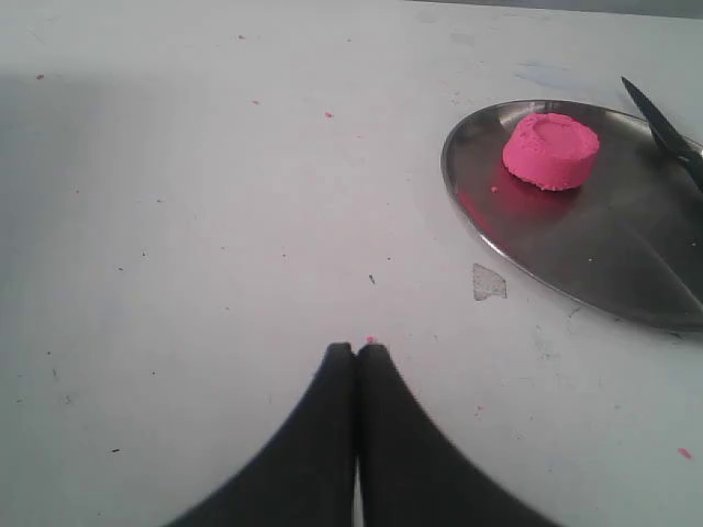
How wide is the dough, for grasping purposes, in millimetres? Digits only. 63
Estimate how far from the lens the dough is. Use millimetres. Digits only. 398
